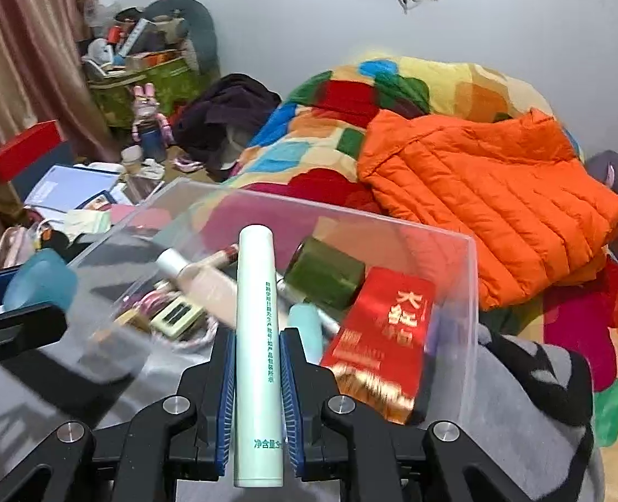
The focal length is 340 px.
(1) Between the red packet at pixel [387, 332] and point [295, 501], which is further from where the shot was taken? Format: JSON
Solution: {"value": "red packet at pixel [387, 332]"}
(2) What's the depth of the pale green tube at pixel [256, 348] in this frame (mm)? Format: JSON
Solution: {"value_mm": 110}
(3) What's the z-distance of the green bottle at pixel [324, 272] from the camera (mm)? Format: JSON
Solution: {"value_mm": 249}
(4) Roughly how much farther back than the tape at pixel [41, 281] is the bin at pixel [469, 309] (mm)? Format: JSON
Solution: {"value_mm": 63}
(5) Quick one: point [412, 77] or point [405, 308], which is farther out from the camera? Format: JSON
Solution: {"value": "point [412, 77]"}
